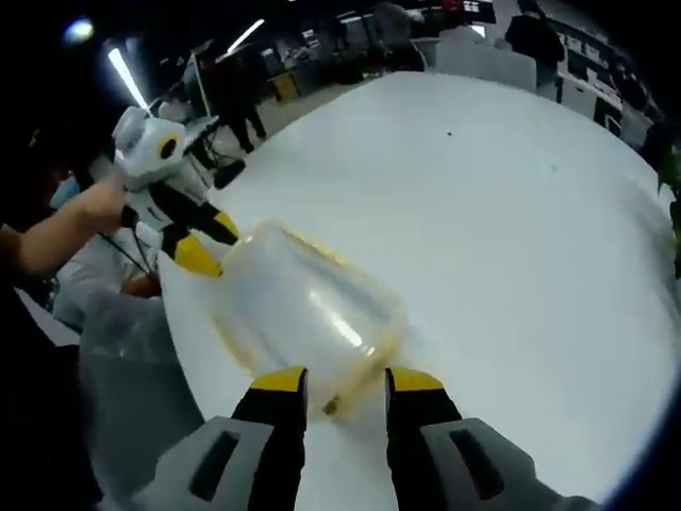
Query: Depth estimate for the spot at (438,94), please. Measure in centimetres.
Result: 47.7 cm
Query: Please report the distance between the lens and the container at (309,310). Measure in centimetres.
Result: 23.6 cm
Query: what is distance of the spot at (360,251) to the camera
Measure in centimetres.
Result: 25.6 cm
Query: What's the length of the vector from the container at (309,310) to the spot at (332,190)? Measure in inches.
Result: 7.6 in
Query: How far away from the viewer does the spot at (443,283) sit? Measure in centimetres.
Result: 20.5 cm
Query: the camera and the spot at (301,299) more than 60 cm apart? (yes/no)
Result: no
